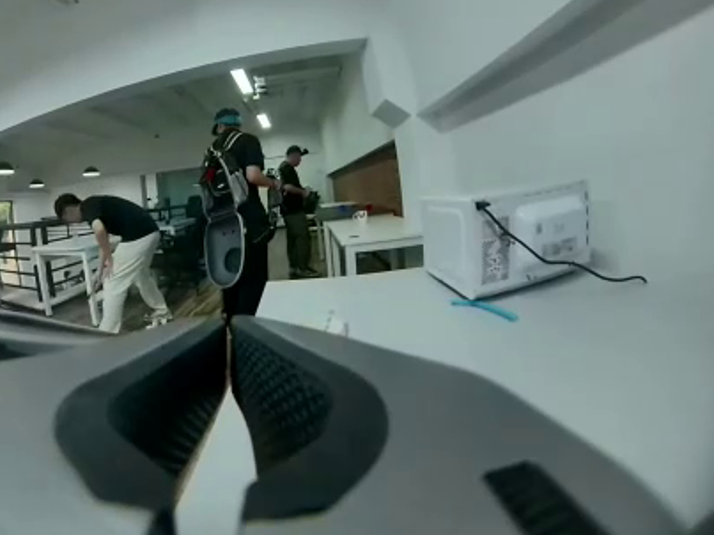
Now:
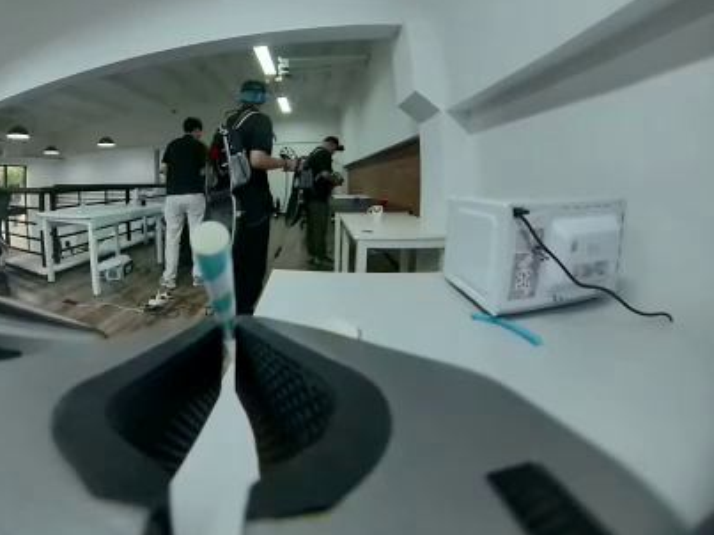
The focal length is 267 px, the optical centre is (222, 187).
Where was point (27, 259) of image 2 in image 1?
[22, 295]
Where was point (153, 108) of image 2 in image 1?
[135, 135]
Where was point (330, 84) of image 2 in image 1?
[306, 97]
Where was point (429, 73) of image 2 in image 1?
[397, 81]
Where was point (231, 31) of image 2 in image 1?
[208, 57]
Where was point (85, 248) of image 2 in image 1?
[81, 280]
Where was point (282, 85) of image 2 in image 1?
[260, 103]
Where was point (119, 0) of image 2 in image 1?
[97, 34]
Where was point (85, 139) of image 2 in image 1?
[70, 170]
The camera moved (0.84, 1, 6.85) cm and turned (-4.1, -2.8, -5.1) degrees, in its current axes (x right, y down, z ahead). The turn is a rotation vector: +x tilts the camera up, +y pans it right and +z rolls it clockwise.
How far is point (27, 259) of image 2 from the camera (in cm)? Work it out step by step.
Match in image 1: (22, 295)
Lens distortion: too large to triangulate
Estimated depth ≈ 285.2 cm
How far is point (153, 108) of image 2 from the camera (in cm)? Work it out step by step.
Match in image 1: (135, 135)
Lens distortion: small
With the camera's turn undone = (135, 135) rotated by (4.1, 2.8, 5.1) degrees = (154, 109)
Shift in x = 154 - 153 = 1 px, too small to triangulate
Estimated depth ≈ 462.7 cm
